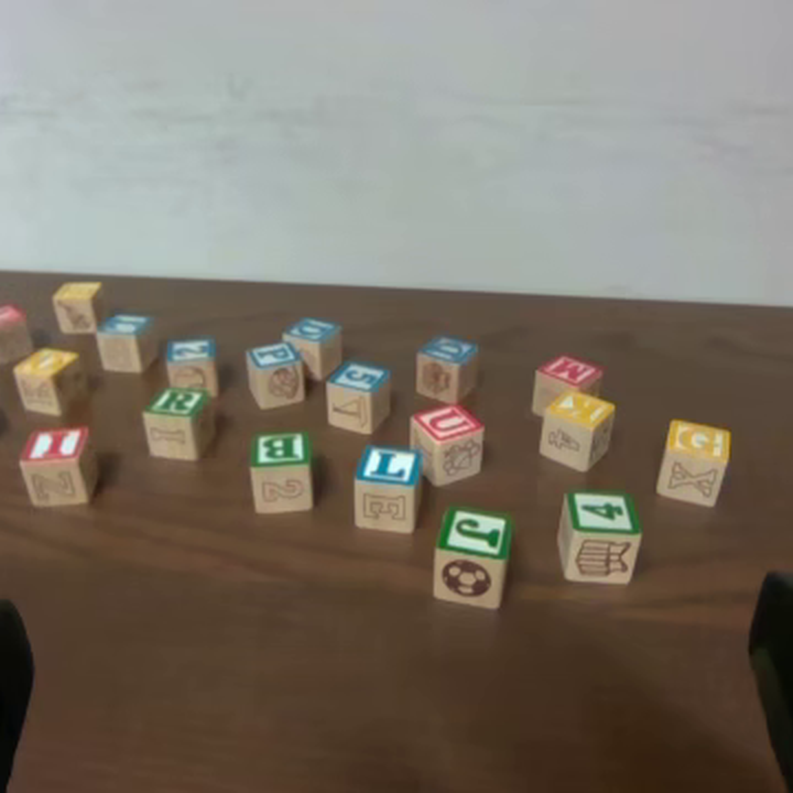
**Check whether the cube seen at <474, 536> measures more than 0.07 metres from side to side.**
No.

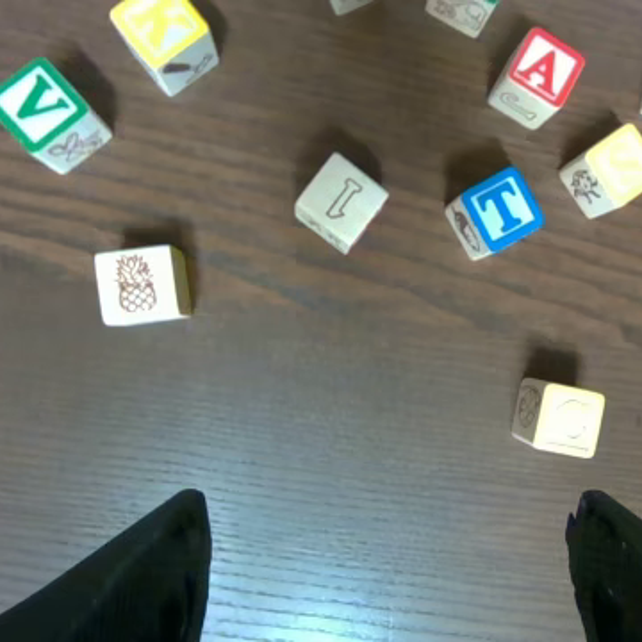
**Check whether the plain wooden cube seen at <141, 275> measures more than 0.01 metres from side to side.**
Yes.

